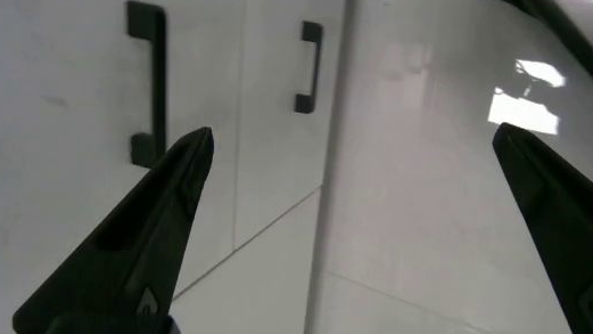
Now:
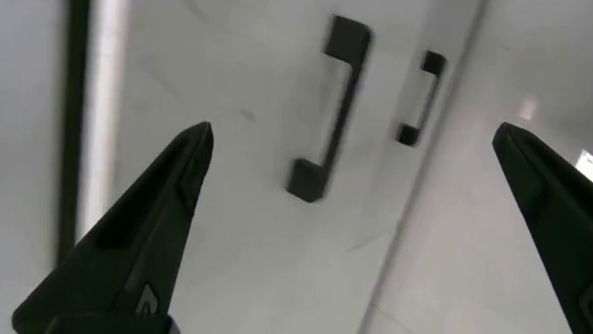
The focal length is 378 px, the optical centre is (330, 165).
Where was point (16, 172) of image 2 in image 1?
out of view
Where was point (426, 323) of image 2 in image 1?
[369, 272]
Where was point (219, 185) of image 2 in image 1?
[101, 188]
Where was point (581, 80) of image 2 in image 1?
[452, 25]
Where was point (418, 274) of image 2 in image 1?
[353, 230]
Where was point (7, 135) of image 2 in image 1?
out of view
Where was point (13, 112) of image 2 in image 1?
out of view
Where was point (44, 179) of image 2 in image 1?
out of view
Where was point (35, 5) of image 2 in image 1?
out of view
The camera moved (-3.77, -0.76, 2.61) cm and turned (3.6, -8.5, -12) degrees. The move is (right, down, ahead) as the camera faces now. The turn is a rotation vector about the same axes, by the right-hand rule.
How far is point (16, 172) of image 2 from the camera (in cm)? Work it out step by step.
Match in image 1: out of view, so can't triangulate
Estimated depth ≈ 12.8 cm
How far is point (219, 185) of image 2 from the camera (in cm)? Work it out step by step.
Match in image 1: (101, 188)
Lens distortion: small
Without the rotation = (101, 188) rotated by (-3.6, 8.5, 12) degrees = (169, 170)
Parallax in x = 169 - 219 = -50 px
Pixels from centre = 169 - 330 = -161 px
Depth = (focal length × move right - pixels from centre × move ahead) / parallax = (378 × (-3.77) - (-161) × 2.61) / (-50) = (-1425.06 - (-420.21)) / (-50) = -1004.85 / (-50) = 20.1 cm
